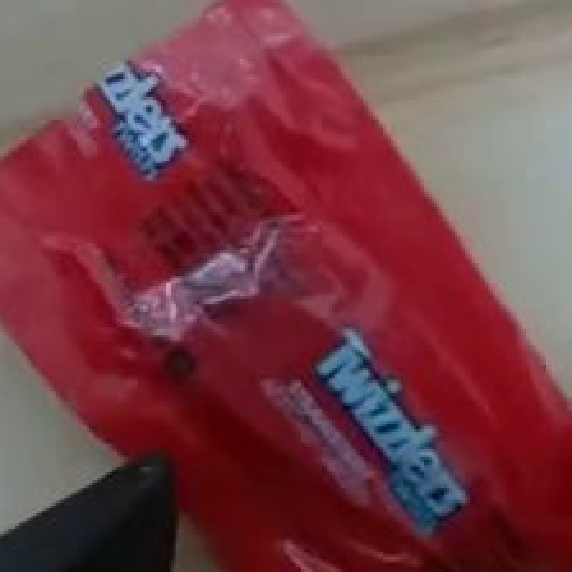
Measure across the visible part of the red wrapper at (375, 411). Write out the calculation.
True span ≈ 4.7 cm
Edges: (209, 538), (506, 313)
Apparent span = √((506 − 209)² + (538 − 313)²) = 373 px
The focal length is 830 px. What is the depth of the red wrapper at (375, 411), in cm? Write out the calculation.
Depth = focal length × true span ÷ apparent span = 830 × 4.7 ÷ 373 = 10.5 cm
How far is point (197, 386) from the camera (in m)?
0.102
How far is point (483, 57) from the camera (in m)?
0.111
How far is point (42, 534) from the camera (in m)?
0.079
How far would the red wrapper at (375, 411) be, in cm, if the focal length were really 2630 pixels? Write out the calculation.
Depth = focal length × true span ÷ apparent span = 2630 × 4.7 ÷ 373 = 33.1 cm
